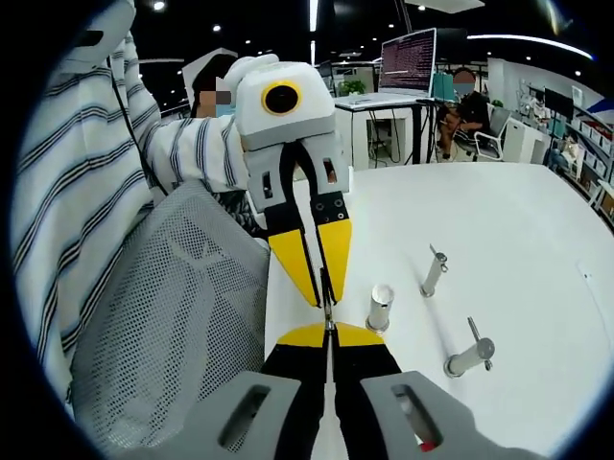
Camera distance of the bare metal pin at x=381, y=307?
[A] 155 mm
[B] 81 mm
A

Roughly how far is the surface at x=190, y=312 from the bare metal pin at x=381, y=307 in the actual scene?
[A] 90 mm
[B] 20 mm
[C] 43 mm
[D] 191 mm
D

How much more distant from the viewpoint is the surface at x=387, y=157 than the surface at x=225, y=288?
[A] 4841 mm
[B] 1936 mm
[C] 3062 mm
B

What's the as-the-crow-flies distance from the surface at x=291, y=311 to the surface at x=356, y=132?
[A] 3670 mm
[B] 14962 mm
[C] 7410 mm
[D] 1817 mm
D

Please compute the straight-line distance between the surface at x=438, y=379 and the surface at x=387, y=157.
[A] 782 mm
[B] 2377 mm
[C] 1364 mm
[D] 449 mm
B

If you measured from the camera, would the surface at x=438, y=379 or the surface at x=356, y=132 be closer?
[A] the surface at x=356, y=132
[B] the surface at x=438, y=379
B

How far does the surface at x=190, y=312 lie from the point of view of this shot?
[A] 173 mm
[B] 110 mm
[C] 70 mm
A

